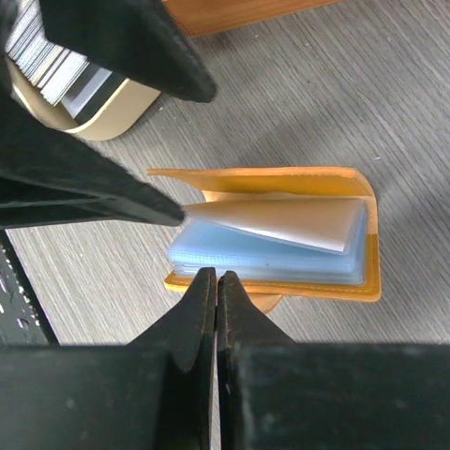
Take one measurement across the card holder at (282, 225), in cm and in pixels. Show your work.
Actual span ≈ 10.5 cm
Edge pixels: (174, 240), (377, 237)
Apparent span = √((377 − 174)² + (240 − 237)²) = 203 px
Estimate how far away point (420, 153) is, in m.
0.220
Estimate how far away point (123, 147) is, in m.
0.290
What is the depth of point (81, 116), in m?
0.278
